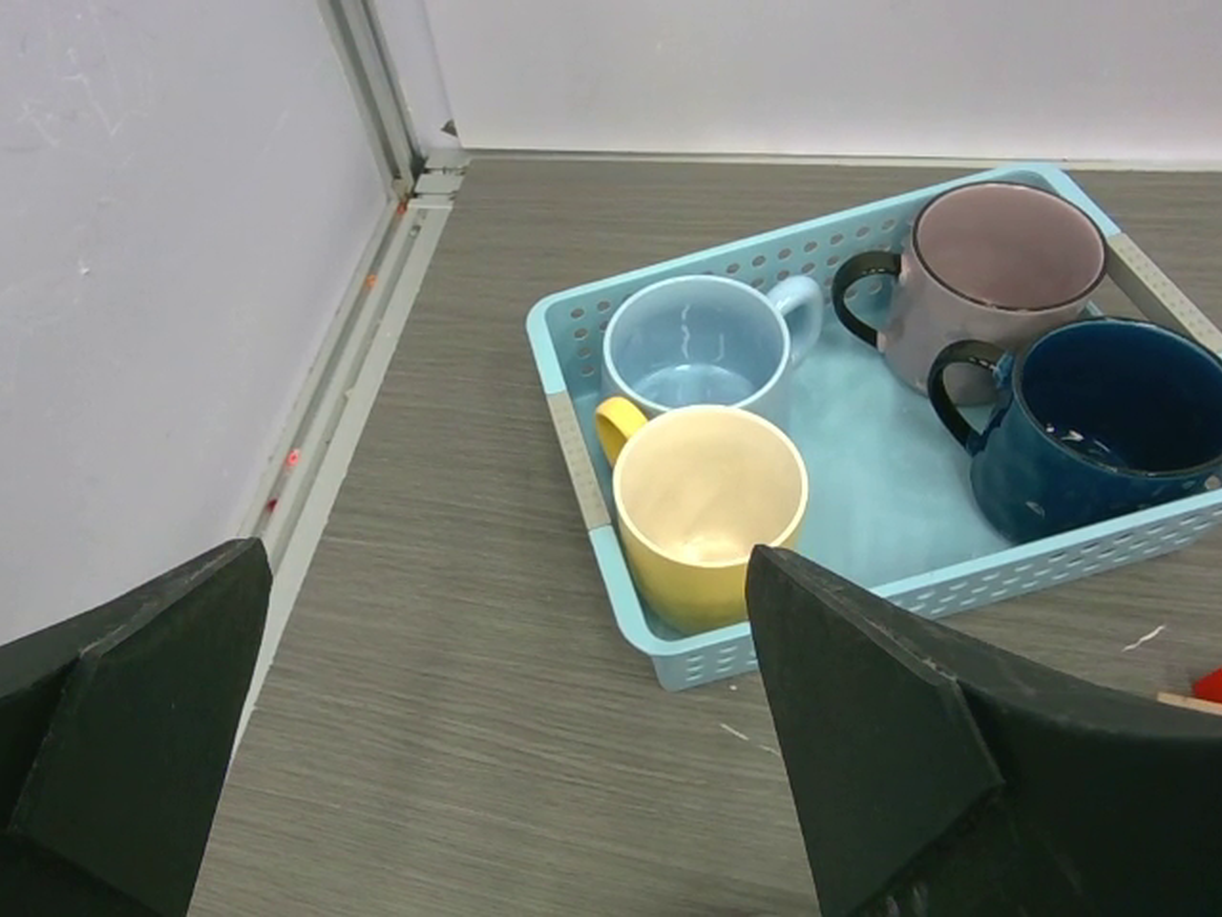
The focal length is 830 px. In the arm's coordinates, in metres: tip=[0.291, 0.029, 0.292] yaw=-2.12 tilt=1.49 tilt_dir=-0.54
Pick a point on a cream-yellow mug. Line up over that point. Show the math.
Cream-yellow mug: at (707, 501)
Going straight down, the gripper lands at: (607, 851)
Error right in the picture ≈ 0.061 m
Error up in the picture ≈ 0.137 m
Picture right, in the arm's axes = (cos(yaw), sin(yaw)) = (cos(-2.12), sin(-2.12)) = (-0.522, -0.853)
Picture up, in the arm's axes = (-sin(yaw), cos(yaw)) = (0.853, -0.522)
Move = error right × picture right + error up × picture up = 0.061 × (-0.522, -0.853) + 0.137 × (0.853, -0.522) = (0.085, -0.124) m
New position = tip + move = (0.291, 0.029) + (0.085, -0.124) = (0.376, -0.095) m
Length of the move = √(0.085² + (-0.124)²) = 0.150 m
Lined up before moving (within 0.02 m)? 0.150 ≥ 0.02, so no
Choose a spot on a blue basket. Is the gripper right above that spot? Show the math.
Blue basket: at (579, 440)
Going straight down, the gripper lands at: (607, 851)
Error right in the picture ≈ 0.004 m
Error up in the picture ≈ 0.164 m
Picture right, in the arm's axes = (cos(yaw), sin(yaw)) = (cos(-2.12), sin(-2.12)) = (-0.522, -0.853)
Picture up, in the arm's axes = (-sin(yaw), cos(yaw)) = (0.853, -0.522)
Move = error right × picture right + error up × picture up = 0.004 × (-0.522, -0.853) + 0.164 × (0.853, -0.522) = (0.138, -0.089) m
New position = tip + move = (0.291, 0.029) + (0.138, -0.089) = (0.429, -0.060) m
Length of the move = √(0.138² + (-0.089)²) = 0.164 m
Lined up (within 0.02 m)? 0.164 ≥ 0.02, so no
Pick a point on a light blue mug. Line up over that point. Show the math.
Light blue mug: at (694, 344)
Going straight down, the gripper lands at: (607, 851)
Error right in the picture ≈ 0.068 m
Error up in the picture ≈ 0.238 m
Picture right, in the arm's axes = (cos(yaw), sin(yaw)) = (cos(-2.12), sin(-2.12)) = (-0.522, -0.853)
Picture up, in the arm's axes = (-sin(yaw), cos(yaw)) = (0.853, -0.522)
Move = error right × picture right + error up × picture up = 0.068 × (-0.522, -0.853) + 0.238 × (0.853, -0.522) = (0.168, -0.182) m
New position = tip + move = (0.291, 0.029) + (0.168, -0.182) = (0.459, -0.153) m
Length of the move = √(0.168² + (-0.182)²) = 0.248 m
Lined up before moving (within 0.02 m)? 0.248 ≥ 0.02, so no
